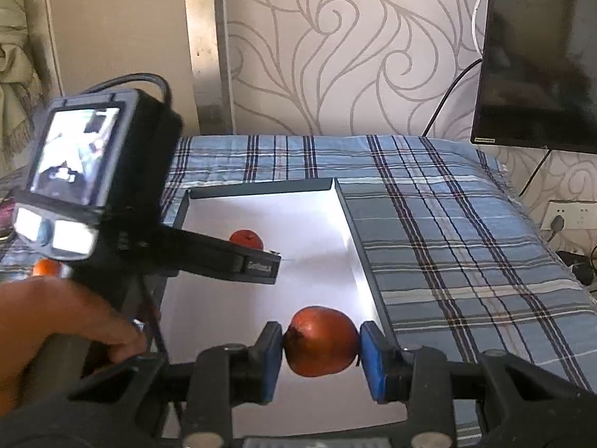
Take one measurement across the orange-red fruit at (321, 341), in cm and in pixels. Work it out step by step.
True span ≈ 2.5 cm
Endpoints: (321, 306), (321, 375)
Apparent span = 375 - 306 = 69 px
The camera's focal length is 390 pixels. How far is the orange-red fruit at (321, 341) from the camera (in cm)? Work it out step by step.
Distance = focal length · true span / apparent span = 390 · 2.5 / 69 = 14.1 cm
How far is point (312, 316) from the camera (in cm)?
13.7
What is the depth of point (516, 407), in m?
0.061
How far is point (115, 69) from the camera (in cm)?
59.7
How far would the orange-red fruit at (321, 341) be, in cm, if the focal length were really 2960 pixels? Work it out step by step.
Distance = focal length · true span / apparent span = 2960 · 2.5 / 69 = 107.2 cm
